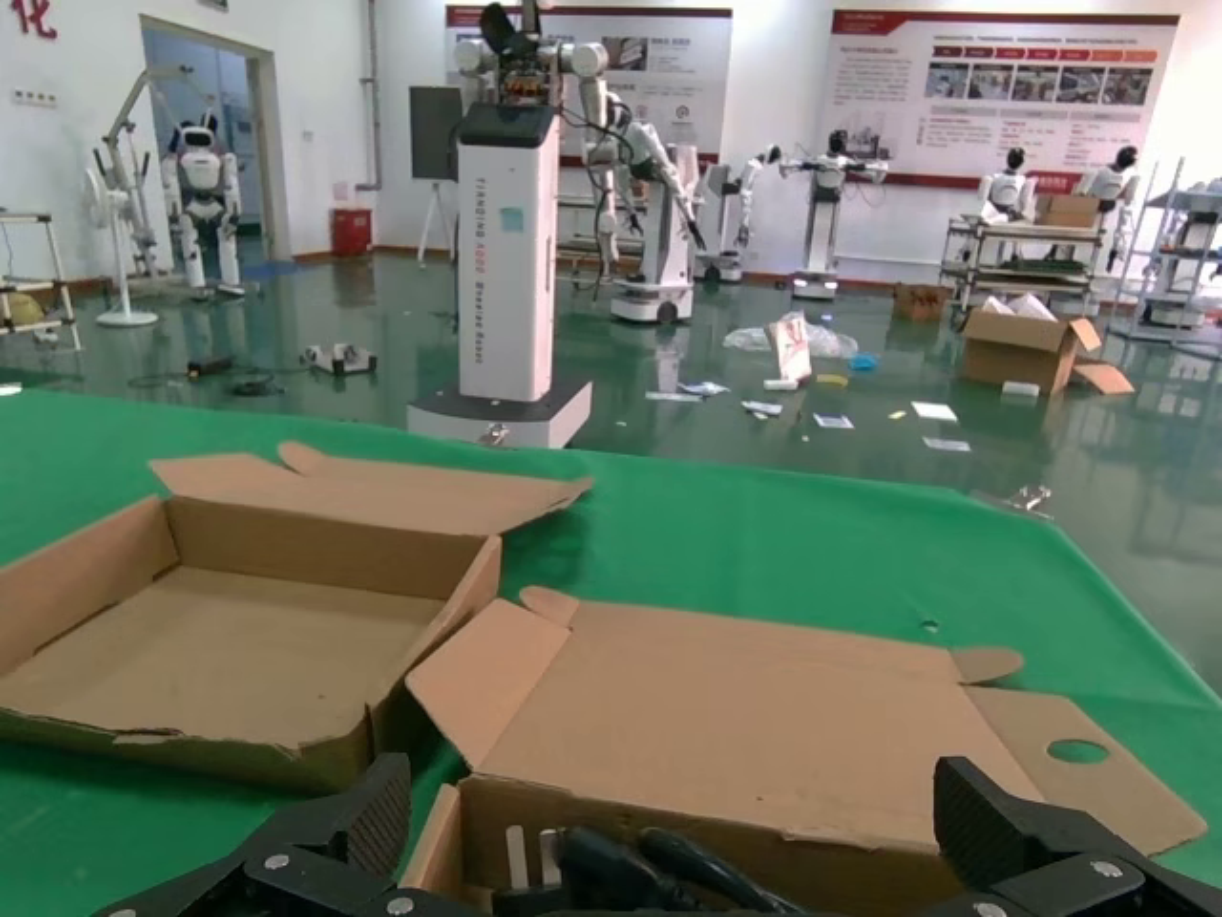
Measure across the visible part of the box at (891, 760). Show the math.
Real size ≈ 30.1 cm
Endpoints: (452, 741), (1148, 772)
Size in pixels = sqrt((1148 - 452)^2 + (772 - 741)^2) = 697 px
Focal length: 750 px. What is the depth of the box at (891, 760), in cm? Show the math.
Depth = focal length * real size / size in pixels = 750 * 30.1 / 697 = 32.4 cm
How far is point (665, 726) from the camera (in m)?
0.344
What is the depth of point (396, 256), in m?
7.498
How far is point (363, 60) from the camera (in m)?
6.942
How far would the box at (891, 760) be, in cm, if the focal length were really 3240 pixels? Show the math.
Depth = focal length * real size / size in pixels = 3240 * 30.1 / 697 = 139.9 cm
